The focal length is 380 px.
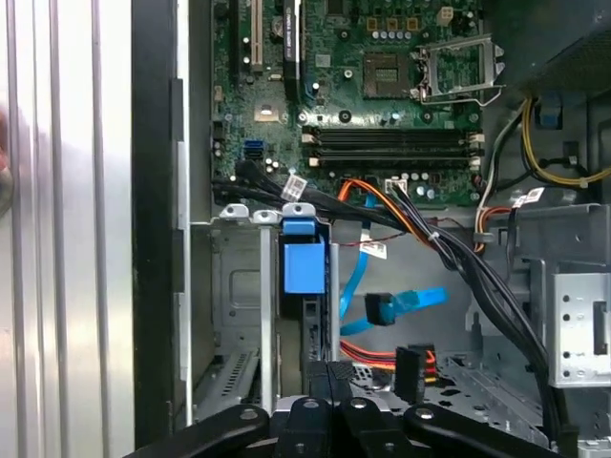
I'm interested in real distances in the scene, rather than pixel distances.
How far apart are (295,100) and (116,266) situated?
0.23 m

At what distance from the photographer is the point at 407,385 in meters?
0.18

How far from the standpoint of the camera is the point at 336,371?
0.498ft

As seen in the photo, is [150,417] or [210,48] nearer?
[150,417]

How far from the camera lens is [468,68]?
13.52 inches

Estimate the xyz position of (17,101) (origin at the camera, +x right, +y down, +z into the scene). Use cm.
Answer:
(-27.3, -12.6, 35.8)

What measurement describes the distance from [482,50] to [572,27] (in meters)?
0.09

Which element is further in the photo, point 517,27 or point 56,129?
point 56,129

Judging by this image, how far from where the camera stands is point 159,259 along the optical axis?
18.4 centimetres

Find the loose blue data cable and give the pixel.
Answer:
(406, 304)

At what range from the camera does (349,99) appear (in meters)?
0.34

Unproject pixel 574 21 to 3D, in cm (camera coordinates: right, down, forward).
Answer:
(17.2, -13.5, 23.8)

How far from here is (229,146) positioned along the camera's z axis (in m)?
0.34

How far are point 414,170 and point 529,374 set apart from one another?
185 mm

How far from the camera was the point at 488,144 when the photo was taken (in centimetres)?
35.2

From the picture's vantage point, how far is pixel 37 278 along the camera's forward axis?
35.7 centimetres

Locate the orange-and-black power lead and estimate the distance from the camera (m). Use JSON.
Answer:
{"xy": [413, 367], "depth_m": 0.180}

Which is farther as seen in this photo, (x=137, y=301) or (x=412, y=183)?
(x=412, y=183)

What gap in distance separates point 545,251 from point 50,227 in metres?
0.42
